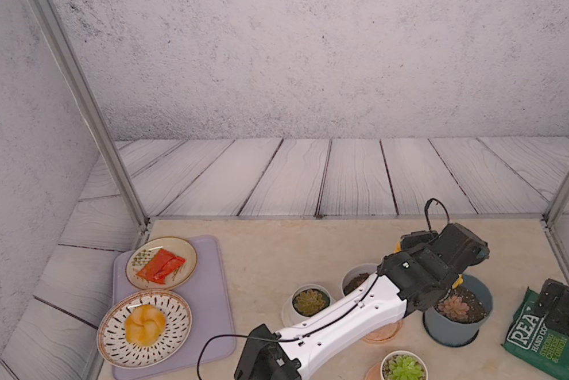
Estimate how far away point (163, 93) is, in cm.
98.6
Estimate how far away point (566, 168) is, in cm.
114.3
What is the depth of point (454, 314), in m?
0.912
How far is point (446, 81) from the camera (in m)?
0.969
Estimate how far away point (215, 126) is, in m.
1.056
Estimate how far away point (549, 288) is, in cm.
65.6
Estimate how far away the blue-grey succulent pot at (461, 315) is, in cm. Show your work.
Endpoints: (433, 343), (489, 287)
Actual size: about 16.9 cm
Size in the image = sqrt((489 - 433)^2 + (343 - 287)^2) = 79 px
Focal length: about 430 px
Distance = focal length * actual size / size in the image = 430 * 16.9 / 79 = 92.0 cm
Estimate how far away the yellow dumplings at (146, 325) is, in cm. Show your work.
Endpoints: (146, 304), (146, 346)
Actual size: about 9.7 cm
Size in the image = 346 - 304 = 42 px
Distance = focal length * actual size / size in the image = 430 * 9.7 / 42 = 99.3 cm
